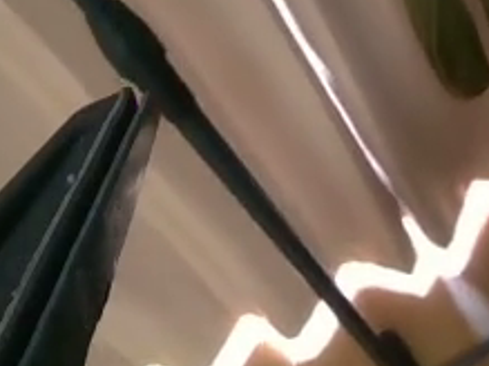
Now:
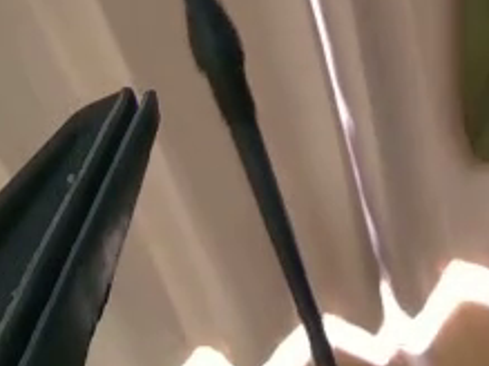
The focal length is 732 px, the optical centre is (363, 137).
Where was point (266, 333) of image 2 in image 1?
[298, 295]
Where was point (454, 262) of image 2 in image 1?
[474, 182]
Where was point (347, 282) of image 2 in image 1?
[368, 229]
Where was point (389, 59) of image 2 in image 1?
[347, 0]
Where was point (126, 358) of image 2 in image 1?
[168, 338]
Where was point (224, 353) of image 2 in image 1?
[265, 318]
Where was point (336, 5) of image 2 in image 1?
out of view
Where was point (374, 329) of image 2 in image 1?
[408, 267]
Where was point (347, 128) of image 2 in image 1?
[322, 80]
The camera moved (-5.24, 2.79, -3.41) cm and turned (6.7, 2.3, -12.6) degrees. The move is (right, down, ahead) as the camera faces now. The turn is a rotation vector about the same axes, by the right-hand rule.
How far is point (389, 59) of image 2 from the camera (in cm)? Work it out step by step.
Same point in image 1: (347, 0)
Lens distortion: small
With the camera's turn undone = (347, 0) rotated by (-6.7, -2.3, 12.6) degrees = (339, 83)
Shift in x = 339 - 389 = -50 px
Pixels from centre = 339 - 363 = -24 px
Depth = (focal length × move right - pixels from centre × move ahead) / shift = (732 × (-5.24) - (-24) × (-3.41)) / (-50) = (-3835.68 - 81.84) / (-50) = -3917.52 / (-50) = 78.4 cm
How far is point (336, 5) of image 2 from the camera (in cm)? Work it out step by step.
Same point in image 1: out of view, so can't triangulate
Depth ≈ 71.3 cm
